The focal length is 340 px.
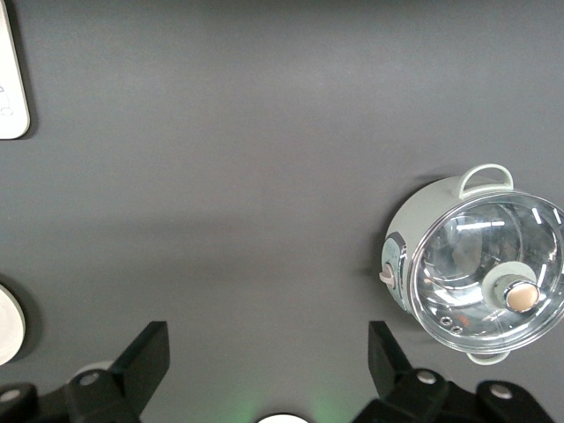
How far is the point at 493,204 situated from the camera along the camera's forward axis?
51.5 centimetres

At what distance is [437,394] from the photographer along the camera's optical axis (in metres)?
0.10

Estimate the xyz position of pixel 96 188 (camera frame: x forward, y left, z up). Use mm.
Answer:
(564, 312, 41)

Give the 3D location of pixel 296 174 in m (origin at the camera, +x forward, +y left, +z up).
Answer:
(0.560, -0.020, 0.062)

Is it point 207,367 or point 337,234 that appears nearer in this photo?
point 337,234

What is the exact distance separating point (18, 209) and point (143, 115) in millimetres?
276

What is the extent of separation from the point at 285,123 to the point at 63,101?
1.151 feet

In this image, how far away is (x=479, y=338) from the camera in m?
0.49

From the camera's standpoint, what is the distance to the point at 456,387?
0.11m

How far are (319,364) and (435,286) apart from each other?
0.26 meters

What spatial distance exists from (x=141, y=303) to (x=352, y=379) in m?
0.43

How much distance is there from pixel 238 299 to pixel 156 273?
15.2 centimetres

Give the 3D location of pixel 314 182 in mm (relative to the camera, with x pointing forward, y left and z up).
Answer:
(563, -49, 49)

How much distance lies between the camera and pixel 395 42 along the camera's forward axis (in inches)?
20.06

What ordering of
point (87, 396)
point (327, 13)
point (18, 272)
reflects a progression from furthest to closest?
1. point (18, 272)
2. point (327, 13)
3. point (87, 396)

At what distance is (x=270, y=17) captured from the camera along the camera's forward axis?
0.50m

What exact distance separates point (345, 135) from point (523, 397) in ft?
1.59

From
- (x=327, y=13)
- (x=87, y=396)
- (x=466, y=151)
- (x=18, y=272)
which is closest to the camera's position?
(x=87, y=396)

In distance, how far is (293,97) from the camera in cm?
52.9

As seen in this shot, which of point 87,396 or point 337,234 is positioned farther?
point 337,234

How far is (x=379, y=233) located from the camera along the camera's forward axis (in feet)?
1.92

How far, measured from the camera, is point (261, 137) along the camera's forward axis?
1.785ft

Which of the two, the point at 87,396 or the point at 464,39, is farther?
the point at 464,39
